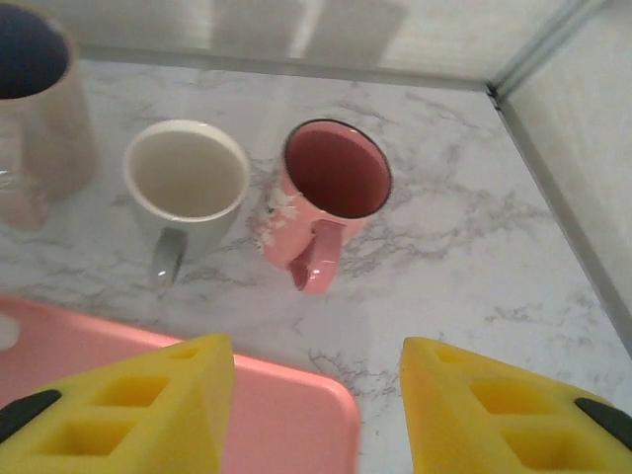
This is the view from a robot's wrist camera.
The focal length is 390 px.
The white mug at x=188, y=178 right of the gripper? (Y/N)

N

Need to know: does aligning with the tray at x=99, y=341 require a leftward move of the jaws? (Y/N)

Y

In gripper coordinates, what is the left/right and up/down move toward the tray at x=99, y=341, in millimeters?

161 left; 133 down

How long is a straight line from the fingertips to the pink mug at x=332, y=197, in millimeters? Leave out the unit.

251

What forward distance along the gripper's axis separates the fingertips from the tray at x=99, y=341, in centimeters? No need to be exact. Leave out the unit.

14

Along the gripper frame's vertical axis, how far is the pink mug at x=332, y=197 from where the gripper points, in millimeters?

66 down

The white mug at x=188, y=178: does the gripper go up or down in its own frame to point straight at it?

down

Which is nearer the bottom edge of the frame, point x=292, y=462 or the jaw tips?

point x=292, y=462

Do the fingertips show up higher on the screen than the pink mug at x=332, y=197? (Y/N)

N

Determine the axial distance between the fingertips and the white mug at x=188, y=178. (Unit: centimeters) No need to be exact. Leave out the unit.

21

